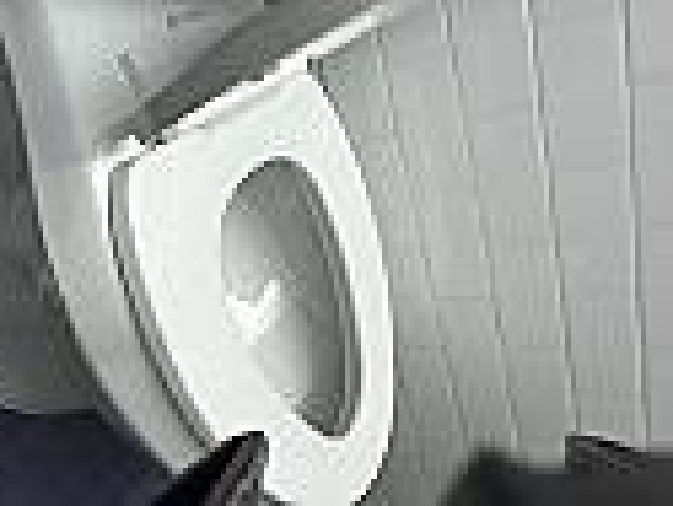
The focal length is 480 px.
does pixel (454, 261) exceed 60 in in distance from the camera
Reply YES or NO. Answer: NO
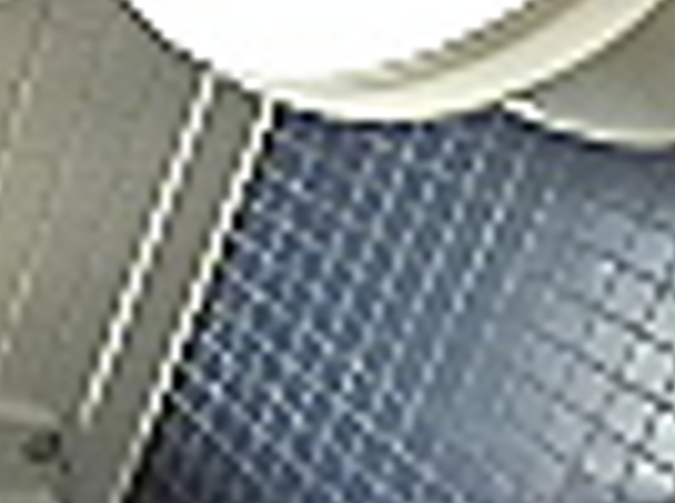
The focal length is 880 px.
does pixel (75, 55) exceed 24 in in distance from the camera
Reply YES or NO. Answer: YES
